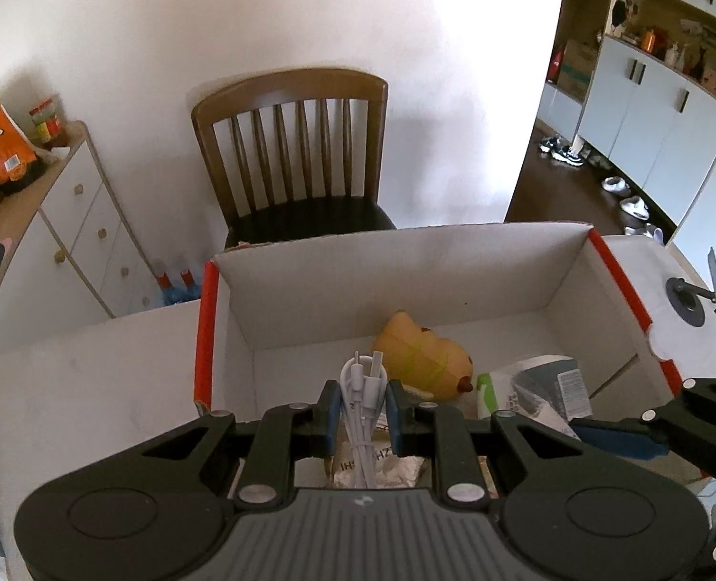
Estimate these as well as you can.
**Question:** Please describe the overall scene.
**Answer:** A black gripper holds a bundled white cable over an open box that contains several items, and the box rests on a white surface. Behind it, a chair stands against a pale wall, with a white cabinet with drawers on the left. On the right, a further area with white cupboards and shoes on a dark floor can be seen.

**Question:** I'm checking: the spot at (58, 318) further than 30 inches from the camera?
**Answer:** no

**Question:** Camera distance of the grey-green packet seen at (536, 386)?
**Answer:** 7.6 inches

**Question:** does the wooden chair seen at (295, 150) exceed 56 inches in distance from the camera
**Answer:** no

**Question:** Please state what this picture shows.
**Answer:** The picture shows a robotic gripper grasping a white cable above an open box of assorted items in an indoor room.

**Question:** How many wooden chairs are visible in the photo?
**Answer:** There is one wooden chair visible.

